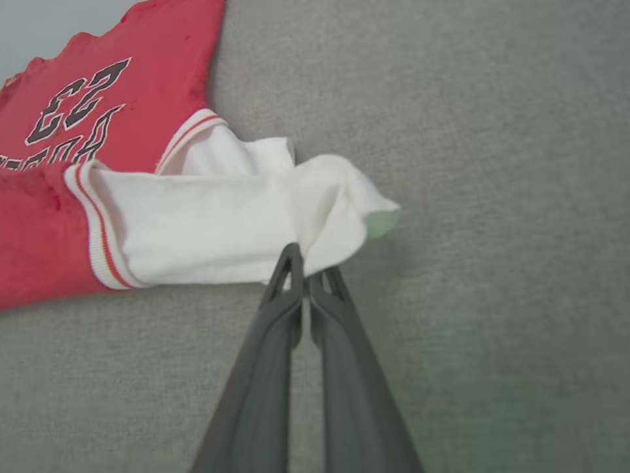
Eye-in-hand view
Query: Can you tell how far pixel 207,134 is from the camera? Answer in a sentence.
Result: Pixel 207,134 appears at a camera distance of 169 mm.
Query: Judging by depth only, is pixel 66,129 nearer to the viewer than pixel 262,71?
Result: no
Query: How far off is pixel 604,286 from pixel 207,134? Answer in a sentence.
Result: Pixel 207,134 and pixel 604,286 are 180 mm apart.
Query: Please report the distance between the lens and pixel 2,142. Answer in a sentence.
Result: The camera sees pixel 2,142 at a depth of 285 mm.
